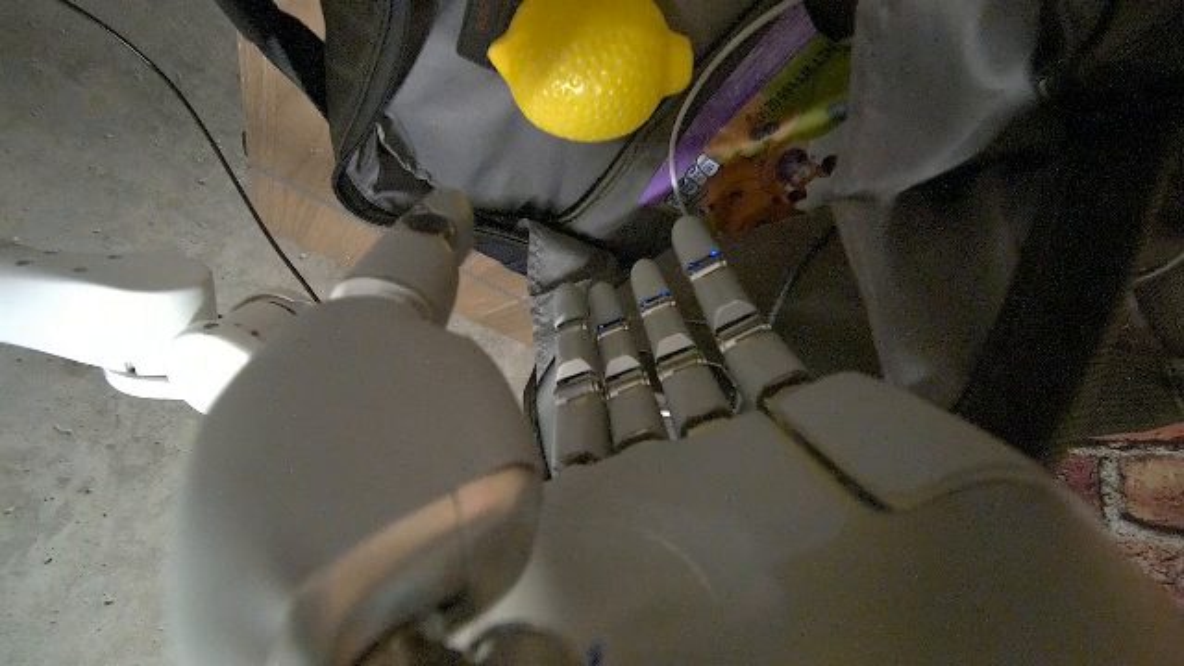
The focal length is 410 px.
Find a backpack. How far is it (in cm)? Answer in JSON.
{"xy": [1005, 178], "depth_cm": 14.8}
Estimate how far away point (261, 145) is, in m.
0.463
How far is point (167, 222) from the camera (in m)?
0.651
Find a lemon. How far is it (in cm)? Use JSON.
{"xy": [589, 58], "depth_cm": 18.0}
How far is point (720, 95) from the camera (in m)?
0.224
